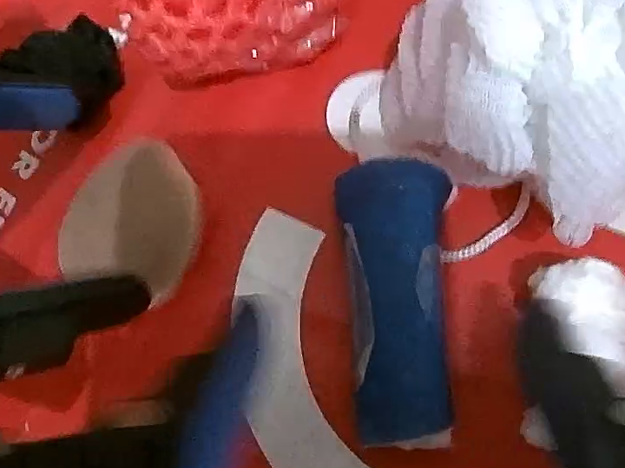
The blue roll @ (398,301): how wide?
=> 0.023 m
